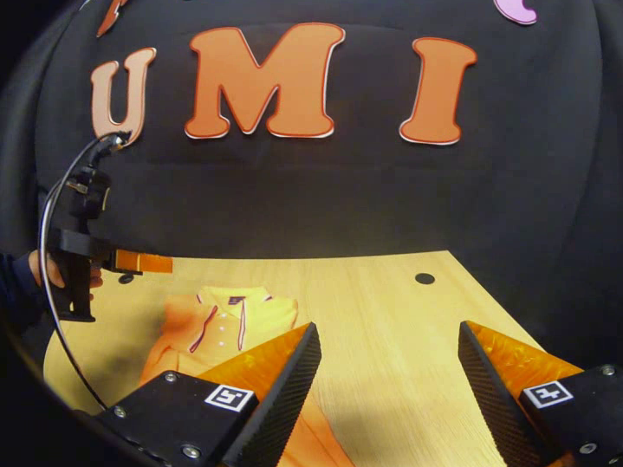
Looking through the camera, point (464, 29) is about 43 centimetres away.
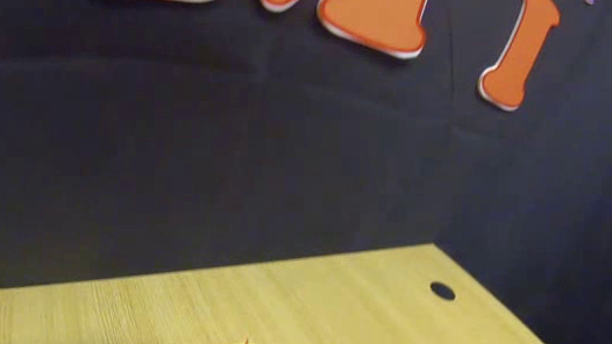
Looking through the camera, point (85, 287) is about 42 centimetres away.
